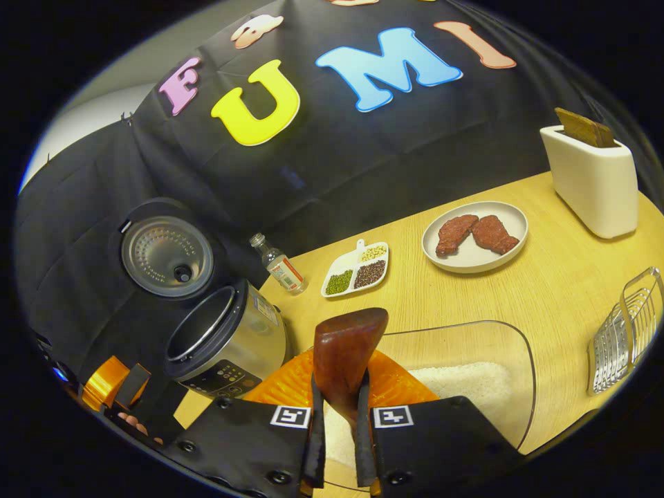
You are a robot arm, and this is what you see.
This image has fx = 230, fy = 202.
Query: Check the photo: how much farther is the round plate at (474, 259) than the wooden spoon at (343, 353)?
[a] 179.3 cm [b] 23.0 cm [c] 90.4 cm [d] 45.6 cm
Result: b
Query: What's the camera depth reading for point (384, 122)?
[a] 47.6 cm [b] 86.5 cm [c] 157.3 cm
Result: a
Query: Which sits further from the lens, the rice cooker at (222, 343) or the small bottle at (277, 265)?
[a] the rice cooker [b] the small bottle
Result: b
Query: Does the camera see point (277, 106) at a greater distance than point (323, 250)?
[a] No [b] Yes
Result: a
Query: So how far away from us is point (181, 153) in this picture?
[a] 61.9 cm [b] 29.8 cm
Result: a
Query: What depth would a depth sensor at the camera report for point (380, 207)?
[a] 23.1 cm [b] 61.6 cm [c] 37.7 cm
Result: b
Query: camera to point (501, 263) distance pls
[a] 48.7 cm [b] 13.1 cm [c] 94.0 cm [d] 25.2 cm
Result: d
